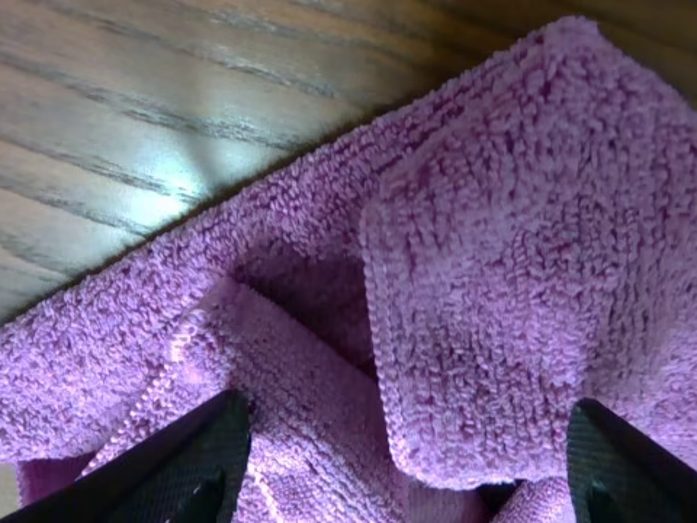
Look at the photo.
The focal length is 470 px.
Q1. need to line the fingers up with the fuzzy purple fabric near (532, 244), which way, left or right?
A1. right

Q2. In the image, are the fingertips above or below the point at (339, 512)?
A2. above

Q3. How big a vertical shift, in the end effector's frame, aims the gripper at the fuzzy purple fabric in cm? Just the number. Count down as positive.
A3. -3.1

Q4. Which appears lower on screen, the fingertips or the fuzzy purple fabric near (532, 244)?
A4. the fingertips

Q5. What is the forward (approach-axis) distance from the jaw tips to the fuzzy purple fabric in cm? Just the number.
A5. 2.4

